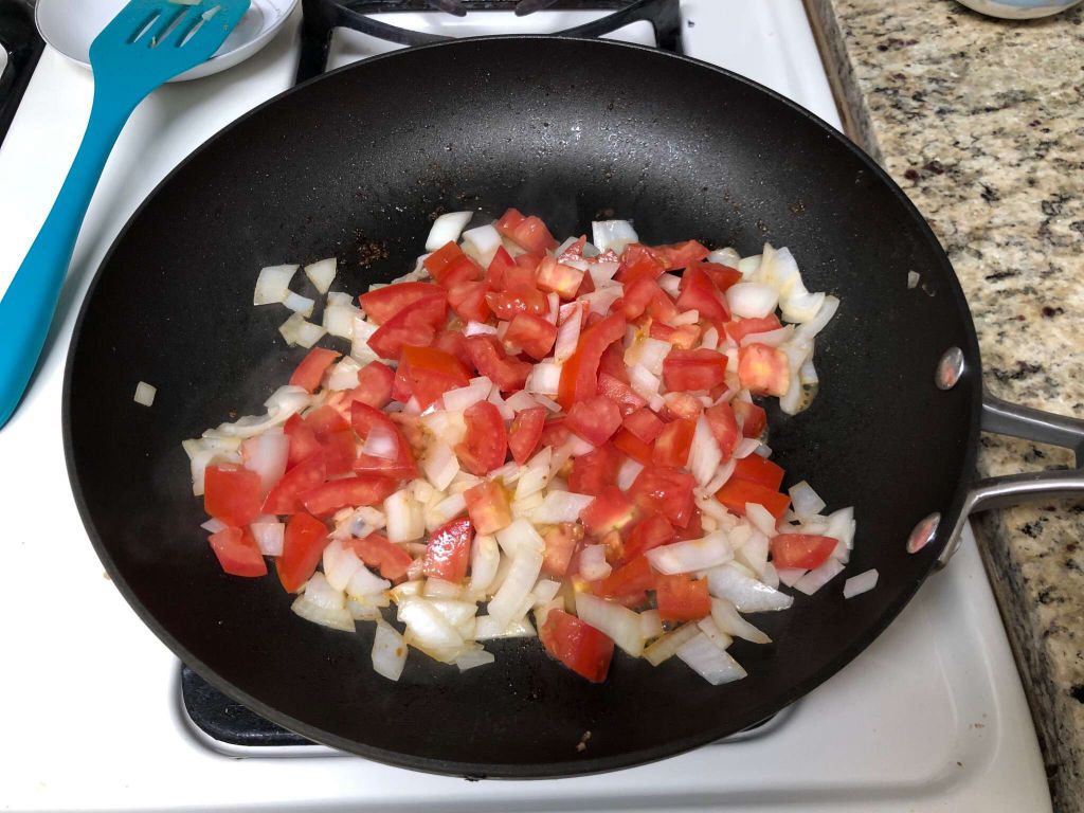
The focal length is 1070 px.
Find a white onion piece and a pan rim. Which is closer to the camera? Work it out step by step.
White onion piece: at (691, 554), depth ≈ 35.2 cm
Pan rim: at (581, 763), depth ≈ 29.0 cm
Compare the depths: 29.0 < 35.2
Answer: pan rim
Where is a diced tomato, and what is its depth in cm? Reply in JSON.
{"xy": [348, 493], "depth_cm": 36.5}
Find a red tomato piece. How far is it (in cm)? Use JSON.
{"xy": [588, 360], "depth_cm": 38.0}
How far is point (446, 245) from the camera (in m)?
0.423
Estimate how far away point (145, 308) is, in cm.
38.1
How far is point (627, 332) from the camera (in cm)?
40.1
